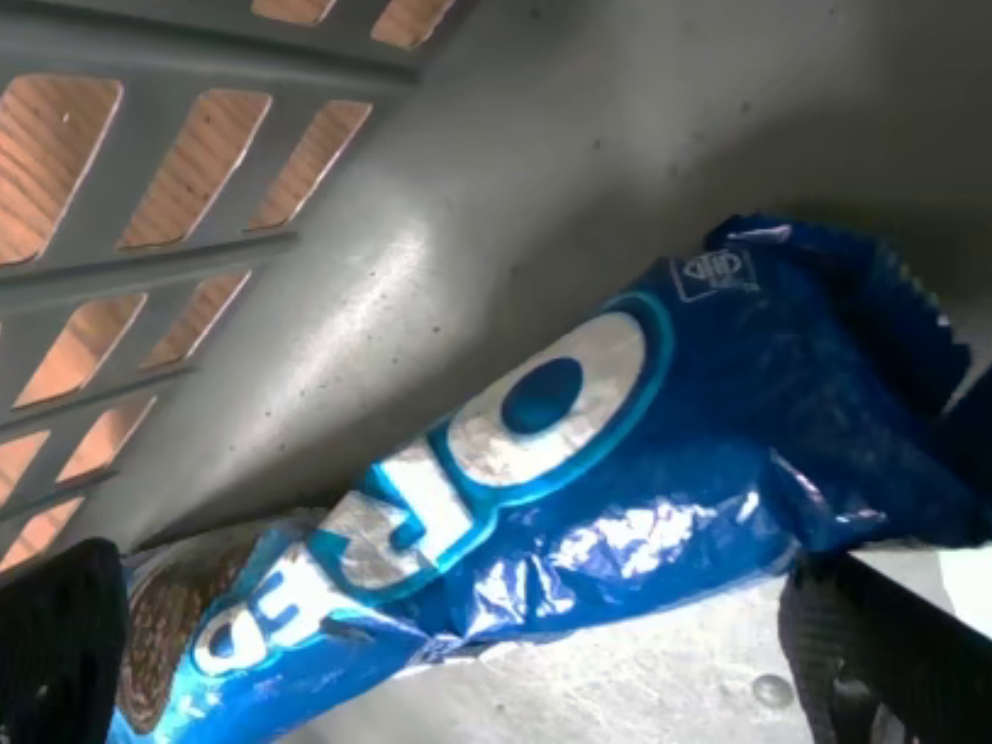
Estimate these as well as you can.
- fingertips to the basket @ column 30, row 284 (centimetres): 6.4
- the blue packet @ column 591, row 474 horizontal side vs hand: right
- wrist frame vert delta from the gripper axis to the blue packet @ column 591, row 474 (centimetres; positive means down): -1.5
